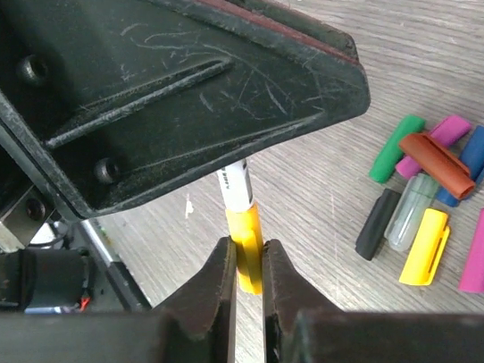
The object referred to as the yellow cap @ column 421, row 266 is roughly 4 centimeters long.
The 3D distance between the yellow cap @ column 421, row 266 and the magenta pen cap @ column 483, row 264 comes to 3 centimeters.
